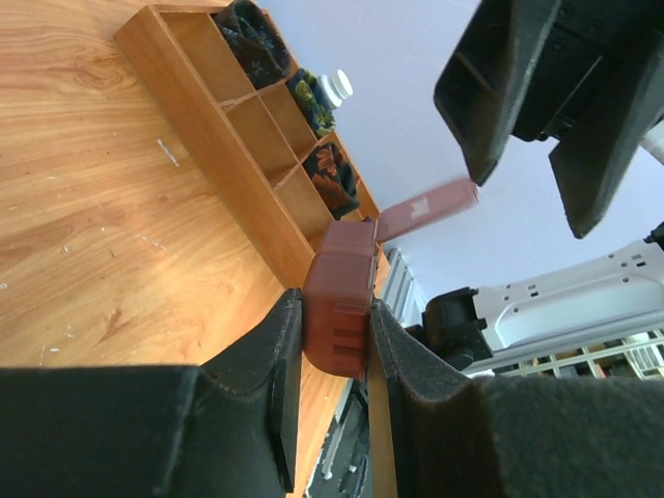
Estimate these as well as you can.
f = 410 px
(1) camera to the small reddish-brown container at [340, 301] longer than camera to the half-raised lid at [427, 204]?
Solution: No.
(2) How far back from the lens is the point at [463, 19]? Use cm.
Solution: The point at [463, 19] sits about 64 centimeters away.
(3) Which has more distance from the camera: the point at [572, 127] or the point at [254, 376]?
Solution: The point at [572, 127].
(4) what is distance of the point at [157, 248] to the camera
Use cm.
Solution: Close to 29 centimeters.
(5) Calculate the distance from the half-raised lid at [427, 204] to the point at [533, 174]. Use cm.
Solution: About 64 centimeters.
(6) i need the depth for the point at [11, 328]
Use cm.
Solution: The point at [11, 328] sits about 20 centimeters away.
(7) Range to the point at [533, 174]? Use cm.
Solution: The camera is 71 centimeters from the point at [533, 174].
